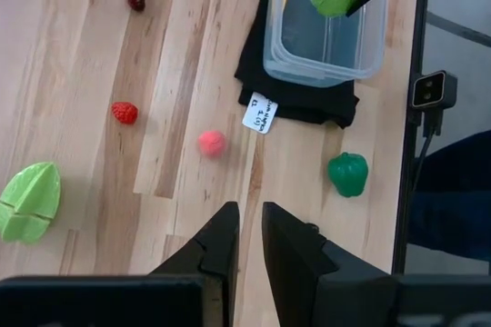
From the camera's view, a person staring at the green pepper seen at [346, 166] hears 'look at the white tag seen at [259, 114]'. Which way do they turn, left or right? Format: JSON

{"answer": "left"}

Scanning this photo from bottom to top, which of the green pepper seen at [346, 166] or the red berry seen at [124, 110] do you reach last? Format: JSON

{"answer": "the red berry"}

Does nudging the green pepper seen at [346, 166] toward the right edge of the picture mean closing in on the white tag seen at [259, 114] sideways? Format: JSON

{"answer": "no"}

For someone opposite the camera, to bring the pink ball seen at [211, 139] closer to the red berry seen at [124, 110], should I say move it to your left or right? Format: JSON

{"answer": "right"}

